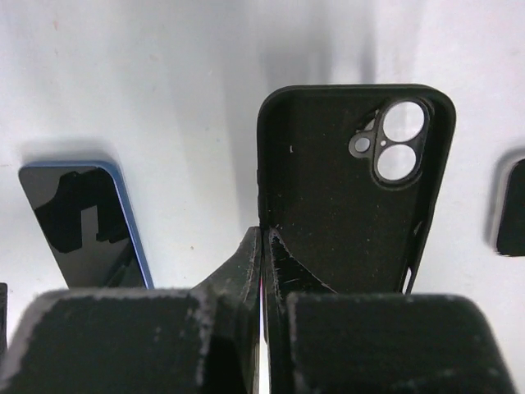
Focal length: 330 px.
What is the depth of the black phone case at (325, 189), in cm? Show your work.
True span ≈ 8.6 cm
Endpoints: (259, 189), (438, 189)
Apparent span = 438 − 259 = 179 px
Depth = focal length × true span ÷ apparent span = 330 × 8.6 ÷ 179 = 15.9 cm
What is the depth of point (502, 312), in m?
0.241
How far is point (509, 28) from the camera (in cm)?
16.4
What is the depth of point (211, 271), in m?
0.255
